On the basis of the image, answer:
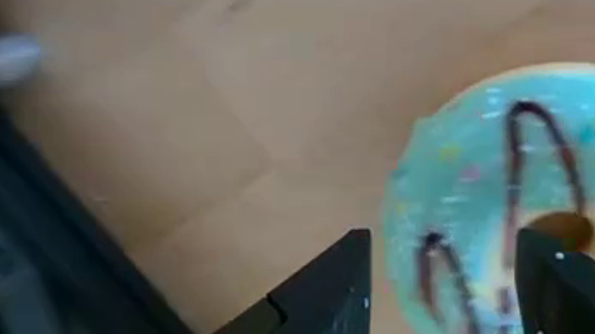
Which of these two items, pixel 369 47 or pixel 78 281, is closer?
pixel 369 47

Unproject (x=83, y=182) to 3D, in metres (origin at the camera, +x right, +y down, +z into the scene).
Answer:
(-0.065, 0.005, 0.182)

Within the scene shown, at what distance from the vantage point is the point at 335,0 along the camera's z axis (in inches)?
5.39

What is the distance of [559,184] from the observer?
0.107 metres

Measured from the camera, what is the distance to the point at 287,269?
17.5 cm

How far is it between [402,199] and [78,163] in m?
0.106

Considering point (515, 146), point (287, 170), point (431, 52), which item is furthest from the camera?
point (287, 170)

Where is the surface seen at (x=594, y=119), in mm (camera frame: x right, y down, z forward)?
(59, -10, 103)

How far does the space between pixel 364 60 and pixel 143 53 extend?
61 millimetres

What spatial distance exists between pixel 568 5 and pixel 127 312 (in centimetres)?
15.5

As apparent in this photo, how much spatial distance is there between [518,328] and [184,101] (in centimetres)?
10.6

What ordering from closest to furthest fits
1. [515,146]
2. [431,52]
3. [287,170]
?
1. [515,146]
2. [431,52]
3. [287,170]

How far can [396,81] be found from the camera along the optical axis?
14.0 cm

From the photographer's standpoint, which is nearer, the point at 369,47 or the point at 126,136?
the point at 369,47

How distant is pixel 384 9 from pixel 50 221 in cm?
11.7

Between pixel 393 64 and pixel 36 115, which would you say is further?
pixel 36 115

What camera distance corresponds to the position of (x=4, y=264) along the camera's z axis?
173 mm

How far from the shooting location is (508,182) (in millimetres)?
111

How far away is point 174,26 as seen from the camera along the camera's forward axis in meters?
0.152

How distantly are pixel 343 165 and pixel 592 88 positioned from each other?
0.070 metres

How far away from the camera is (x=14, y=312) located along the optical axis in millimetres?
177

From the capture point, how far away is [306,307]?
7.2cm

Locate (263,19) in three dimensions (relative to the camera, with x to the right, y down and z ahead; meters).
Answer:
(-0.008, -0.038, 0.144)
